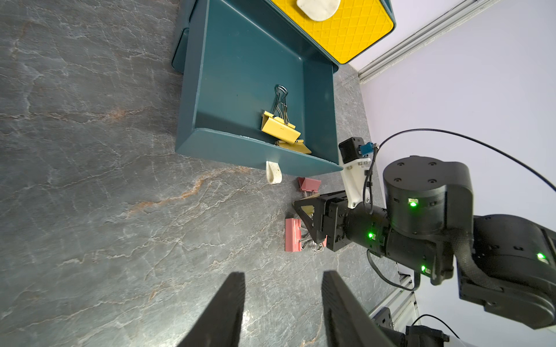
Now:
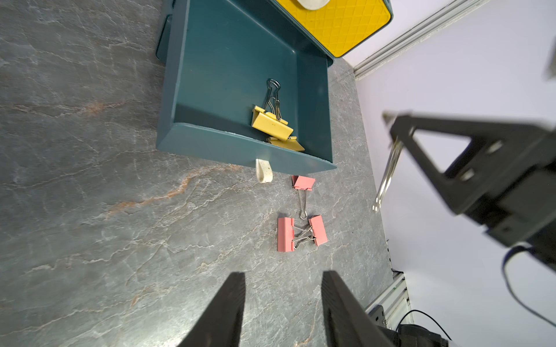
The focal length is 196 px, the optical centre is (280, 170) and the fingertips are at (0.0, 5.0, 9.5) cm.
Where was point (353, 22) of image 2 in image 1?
[357, 31]
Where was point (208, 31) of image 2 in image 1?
[221, 42]
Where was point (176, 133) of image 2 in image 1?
[196, 137]
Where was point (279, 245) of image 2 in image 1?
[287, 245]
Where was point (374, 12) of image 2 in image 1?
[378, 21]
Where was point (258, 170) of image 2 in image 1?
[268, 171]
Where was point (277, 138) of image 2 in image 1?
[285, 141]
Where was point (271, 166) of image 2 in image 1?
[280, 168]
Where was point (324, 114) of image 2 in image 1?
[330, 118]
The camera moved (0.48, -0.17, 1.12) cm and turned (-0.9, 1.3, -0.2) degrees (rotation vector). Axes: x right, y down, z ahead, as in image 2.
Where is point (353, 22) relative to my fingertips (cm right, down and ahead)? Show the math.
Match in image 1: (357, 31)
Lens distortion: small
With the camera's turn undone = (357, 31) rotated by (0.9, -1.3, 0.2) degrees = (353, 28)
Parallax in y = 28 - 22 = 6 px, too small to triangulate
Depth: about 21.5 cm
Right of the camera: about 8.0 cm
Down from the camera: about -15.3 cm
From the fingertips = (right, down, depth) - fingertips = (8.0, -15.3, 21.5) - (0.0, 5.0, 9.5) = (8.0, -20.3, 12.0) cm
If I closed now, would that point be between the fingertips? no
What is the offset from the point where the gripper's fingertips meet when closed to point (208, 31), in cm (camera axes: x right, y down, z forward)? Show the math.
Match in image 1: (221, 42)
Lens distortion: small
With the camera's turn undone = (221, 42) rotated by (0.9, -1.3, 0.2) degrees = (216, 36)
Parallax in x = 216 - 208 = 8 px, too small to triangulate
Depth: about 21.9 cm
Right of the camera: about -8.1 cm
Down from the camera: about -14.7 cm
From the fingertips = (right, down, depth) - fingertips = (-8.1, -14.7, 21.9) - (0.0, 5.0, 9.5) = (-8.1, -19.7, 12.4) cm
If I closed now, would that point be between the fingertips? no
